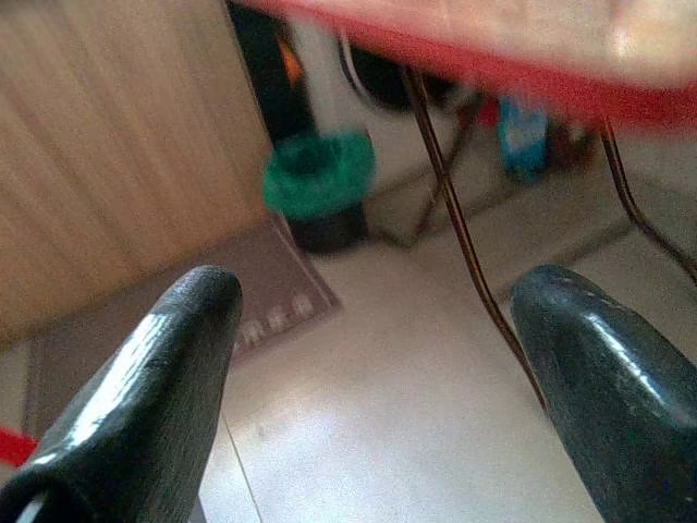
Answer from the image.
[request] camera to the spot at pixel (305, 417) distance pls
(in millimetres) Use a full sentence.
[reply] The camera sees the spot at pixel (305, 417) at a depth of 886 mm.
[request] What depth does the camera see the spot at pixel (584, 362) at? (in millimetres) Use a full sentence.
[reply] Along the camera's viewing axis, the spot at pixel (584, 362) is 74 mm out.
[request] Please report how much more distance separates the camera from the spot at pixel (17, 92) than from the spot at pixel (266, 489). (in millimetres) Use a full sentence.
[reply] Relative to the camera, the spot at pixel (17, 92) is deeper than the spot at pixel (266, 489) by 131 mm.
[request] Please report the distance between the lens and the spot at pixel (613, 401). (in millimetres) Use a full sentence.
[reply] Along the camera's viewing axis, the spot at pixel (613, 401) is 66 mm out.
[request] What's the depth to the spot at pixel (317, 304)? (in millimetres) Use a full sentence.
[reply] The z-distance from the camera to the spot at pixel (317, 304) is 1092 mm.
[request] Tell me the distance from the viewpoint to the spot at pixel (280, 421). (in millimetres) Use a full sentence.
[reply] The distance between the camera and the spot at pixel (280, 421) comes out to 891 mm.
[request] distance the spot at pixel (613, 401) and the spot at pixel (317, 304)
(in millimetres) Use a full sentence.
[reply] A straight line from the spot at pixel (613, 401) to the spot at pixel (317, 304) would be 1037 mm long.
